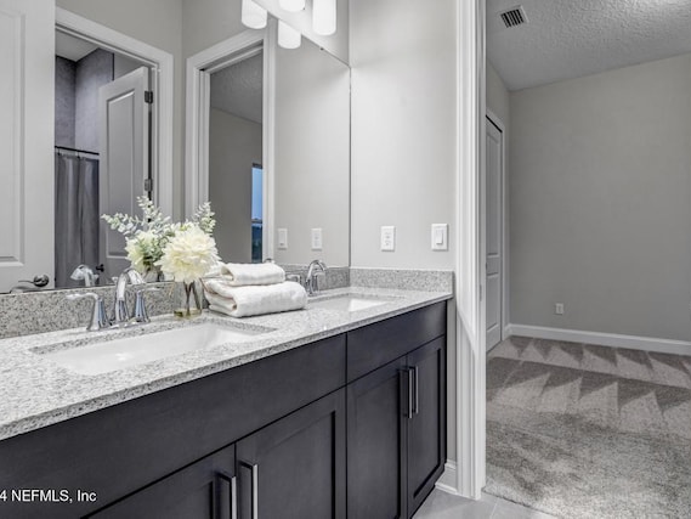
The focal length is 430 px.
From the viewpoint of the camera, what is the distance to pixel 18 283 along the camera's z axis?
1064 mm

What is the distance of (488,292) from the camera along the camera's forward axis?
4115 millimetres

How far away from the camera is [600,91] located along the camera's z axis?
420 cm

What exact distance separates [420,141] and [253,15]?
0.86 m

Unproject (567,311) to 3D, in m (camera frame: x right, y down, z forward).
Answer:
(2.31, 0.54, 4.46)

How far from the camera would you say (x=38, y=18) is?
1.07 meters

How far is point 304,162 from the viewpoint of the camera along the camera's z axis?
6.64 ft

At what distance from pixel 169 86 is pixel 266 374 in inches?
39.9

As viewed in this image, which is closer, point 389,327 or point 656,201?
point 389,327

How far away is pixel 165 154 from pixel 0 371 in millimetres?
838

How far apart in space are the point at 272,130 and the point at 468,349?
1.26 m

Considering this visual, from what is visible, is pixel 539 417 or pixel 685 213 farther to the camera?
pixel 685 213

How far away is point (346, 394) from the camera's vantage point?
121cm

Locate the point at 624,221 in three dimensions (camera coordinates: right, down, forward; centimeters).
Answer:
(270, -36, 414)

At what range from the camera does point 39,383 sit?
680 millimetres

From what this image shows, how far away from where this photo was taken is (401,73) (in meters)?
2.02

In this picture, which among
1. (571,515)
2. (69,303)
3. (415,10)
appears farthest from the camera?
(415,10)

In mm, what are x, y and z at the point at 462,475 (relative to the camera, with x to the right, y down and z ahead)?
(500, 926, 1838)

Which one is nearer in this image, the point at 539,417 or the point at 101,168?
the point at 101,168

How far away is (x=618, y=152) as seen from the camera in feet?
13.6

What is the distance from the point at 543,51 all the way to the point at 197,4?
3346 millimetres

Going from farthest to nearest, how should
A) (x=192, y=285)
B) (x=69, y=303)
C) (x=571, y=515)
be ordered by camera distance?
(x=571, y=515) > (x=192, y=285) > (x=69, y=303)

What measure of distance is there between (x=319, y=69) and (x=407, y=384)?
4.94ft
